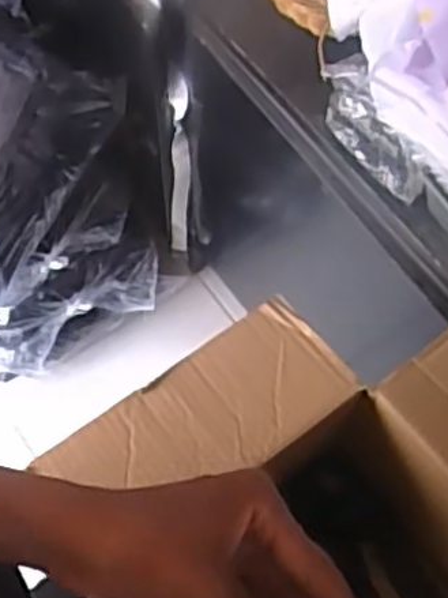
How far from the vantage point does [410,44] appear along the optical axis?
52.7 cm

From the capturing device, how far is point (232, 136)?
3.707ft

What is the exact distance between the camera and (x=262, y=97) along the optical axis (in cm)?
88.9

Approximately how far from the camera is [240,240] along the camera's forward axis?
4.516 feet

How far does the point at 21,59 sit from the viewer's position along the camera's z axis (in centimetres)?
101.6

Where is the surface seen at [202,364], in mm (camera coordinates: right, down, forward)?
(-18, 54, 694)

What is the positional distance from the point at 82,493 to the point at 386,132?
51.7 centimetres

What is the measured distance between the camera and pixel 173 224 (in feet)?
4.335

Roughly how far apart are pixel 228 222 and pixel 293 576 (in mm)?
992

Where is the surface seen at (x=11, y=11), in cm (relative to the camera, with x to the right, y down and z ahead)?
(-32.1, -43.5, 127.2)

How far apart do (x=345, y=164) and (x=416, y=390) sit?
0.817 feet

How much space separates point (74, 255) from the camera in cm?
117.7

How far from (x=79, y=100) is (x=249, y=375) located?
1.626 feet

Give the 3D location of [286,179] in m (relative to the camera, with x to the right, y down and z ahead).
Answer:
(0.093, -0.178, 1.248)

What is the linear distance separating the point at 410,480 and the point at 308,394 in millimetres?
120

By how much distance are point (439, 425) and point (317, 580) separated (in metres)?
0.339

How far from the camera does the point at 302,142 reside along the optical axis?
33.82 inches

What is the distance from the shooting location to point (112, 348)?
1.422m
